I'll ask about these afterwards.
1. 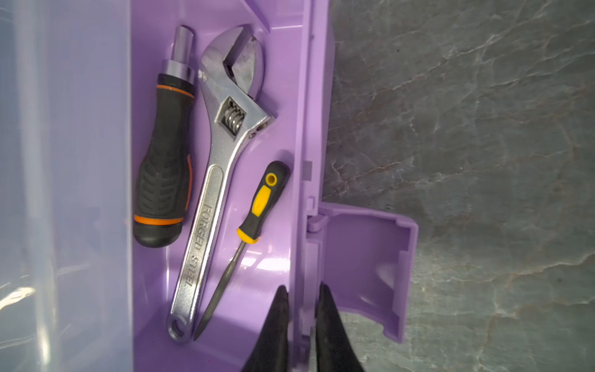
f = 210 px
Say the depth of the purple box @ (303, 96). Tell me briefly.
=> 7.0 cm.
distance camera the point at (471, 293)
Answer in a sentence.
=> The camera is 12.6 cm from the point at (471, 293).
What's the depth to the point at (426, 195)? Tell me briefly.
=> About 12.9 cm from the camera.
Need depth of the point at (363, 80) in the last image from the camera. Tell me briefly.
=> Maybe 13.4 cm.
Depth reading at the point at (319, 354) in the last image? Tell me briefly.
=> Close to 6.4 cm.
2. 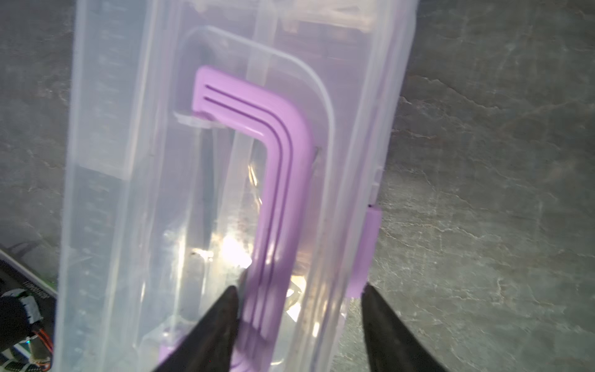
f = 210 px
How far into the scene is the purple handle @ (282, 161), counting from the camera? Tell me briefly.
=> Approximately 7.4 cm.
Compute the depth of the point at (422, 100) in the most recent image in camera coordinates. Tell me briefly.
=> Around 17.6 cm.
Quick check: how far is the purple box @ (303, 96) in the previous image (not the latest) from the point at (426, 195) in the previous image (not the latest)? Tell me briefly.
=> 10.3 cm or so.
